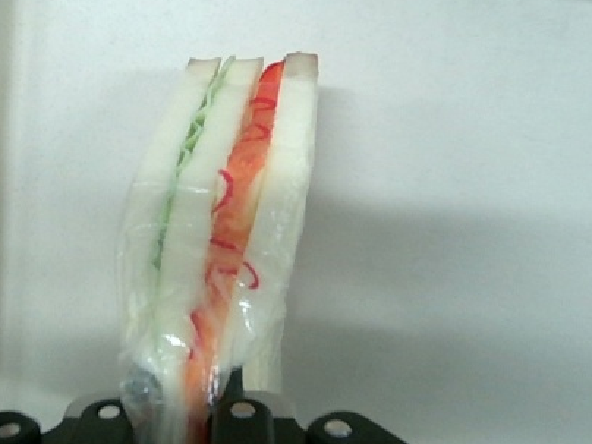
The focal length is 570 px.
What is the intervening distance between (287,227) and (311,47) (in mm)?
100

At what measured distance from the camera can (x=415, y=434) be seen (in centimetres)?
27.2

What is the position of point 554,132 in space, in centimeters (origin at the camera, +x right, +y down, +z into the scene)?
(10.8, -3.8, 24.9)

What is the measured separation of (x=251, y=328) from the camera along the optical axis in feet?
0.49

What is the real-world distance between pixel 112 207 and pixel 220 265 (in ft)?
0.34

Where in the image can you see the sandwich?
(220, 251)

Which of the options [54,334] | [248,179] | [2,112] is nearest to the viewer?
[248,179]

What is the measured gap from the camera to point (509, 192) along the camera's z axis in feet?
0.83

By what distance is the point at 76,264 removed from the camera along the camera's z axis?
0.24 m

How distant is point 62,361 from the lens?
25.2 centimetres

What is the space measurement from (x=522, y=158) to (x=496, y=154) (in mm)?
11

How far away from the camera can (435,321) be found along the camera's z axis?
0.26 meters

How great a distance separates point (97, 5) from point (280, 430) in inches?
7.26

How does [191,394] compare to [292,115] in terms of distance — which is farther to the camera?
[292,115]

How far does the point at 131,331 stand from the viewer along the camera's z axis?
0.14 meters

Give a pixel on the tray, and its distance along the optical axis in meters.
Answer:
[494, 119], 0.246 meters

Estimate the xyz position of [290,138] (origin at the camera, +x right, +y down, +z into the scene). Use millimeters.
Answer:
(-2, -27, 181)

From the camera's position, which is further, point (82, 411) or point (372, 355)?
point (372, 355)

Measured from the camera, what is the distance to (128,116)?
0.23 meters
